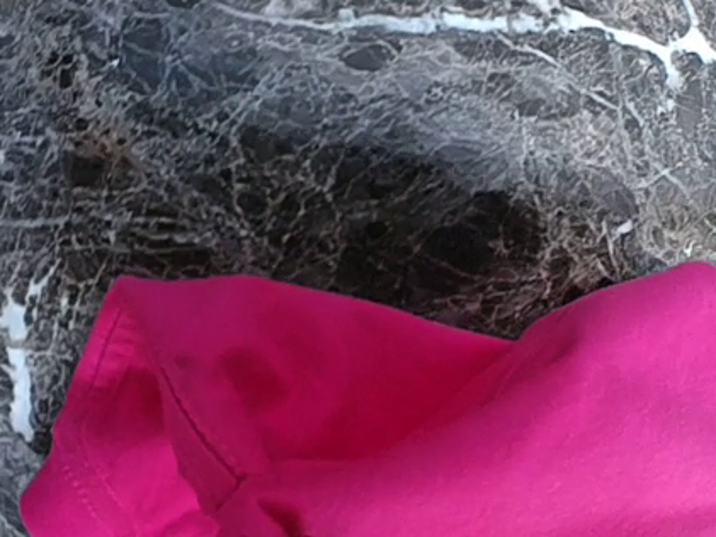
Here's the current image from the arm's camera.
<question>From where this photo was taken, how far away is the point at (599, 163)?</question>
<answer>19.0 cm</answer>
<question>I want to know how far the point at (281, 231) is from the camera.</question>
<answer>15.7 cm</answer>
<question>How far off is the point at (340, 99) from whoever took this picture?</question>
<answer>16.1 cm</answer>
<question>Let me know the depth of the point at (369, 22).</question>
<answer>16.3 cm</answer>
<question>What is the distance between the camera and the point at (26, 483)?</question>
<answer>13.7 cm</answer>
<question>Camera distance of the point at (381, 400)?</question>
<answer>14.6 cm</answer>
<question>From where this photo was taken, how far away is the point at (437, 123)?</question>
<answer>17.0 cm</answer>
